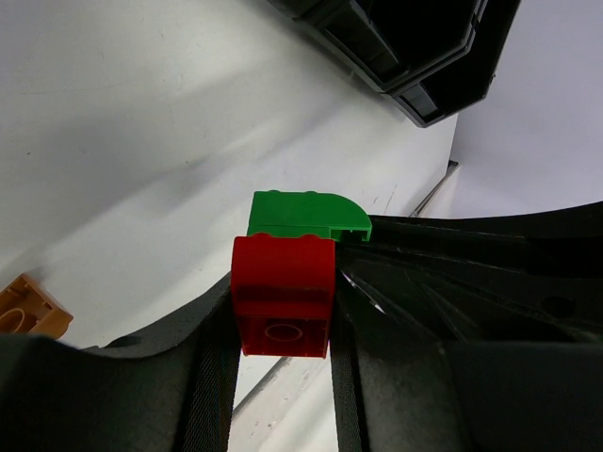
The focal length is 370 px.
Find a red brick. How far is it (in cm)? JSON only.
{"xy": [283, 297], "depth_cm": 11.4}
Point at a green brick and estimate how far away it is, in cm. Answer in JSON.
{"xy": [305, 217], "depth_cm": 14.2}
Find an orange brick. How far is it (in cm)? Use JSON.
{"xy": [28, 315], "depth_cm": 13.6}
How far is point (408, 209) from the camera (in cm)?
54.1
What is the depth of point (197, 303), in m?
0.101
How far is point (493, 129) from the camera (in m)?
0.603
